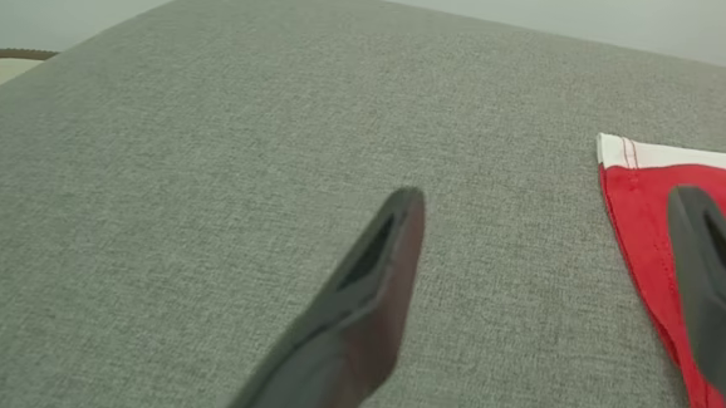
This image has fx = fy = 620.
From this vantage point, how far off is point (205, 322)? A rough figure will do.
~9 inches
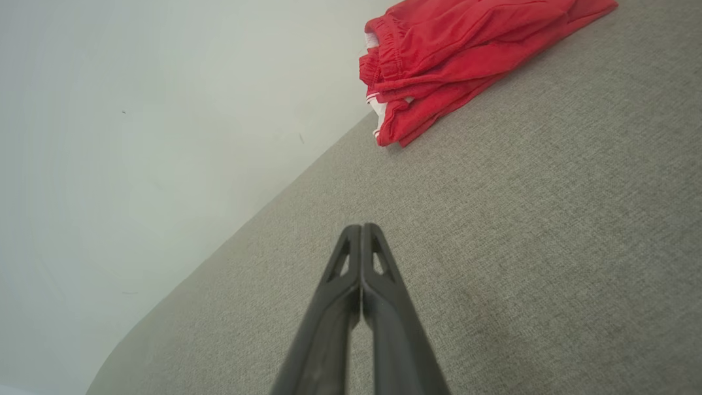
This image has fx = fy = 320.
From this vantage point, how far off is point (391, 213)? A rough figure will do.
~10 inches
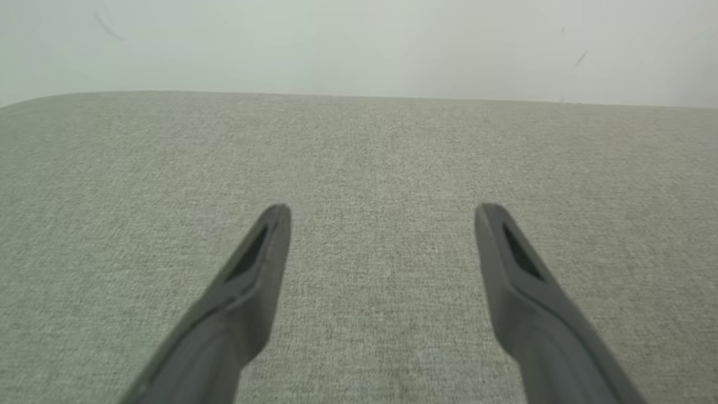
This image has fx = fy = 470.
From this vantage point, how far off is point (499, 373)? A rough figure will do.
~7 inches
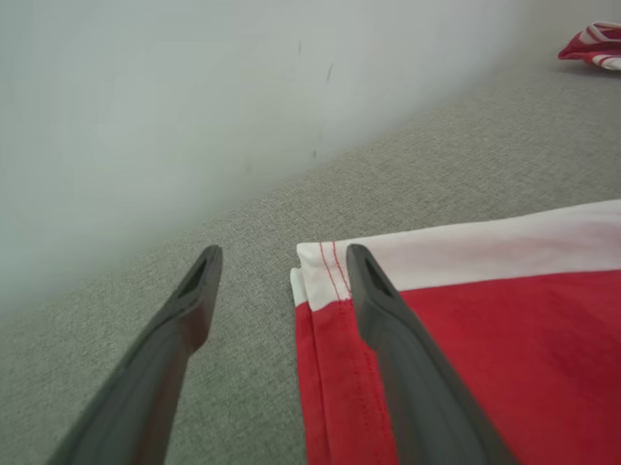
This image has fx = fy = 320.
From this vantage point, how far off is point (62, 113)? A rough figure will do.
~9 inches
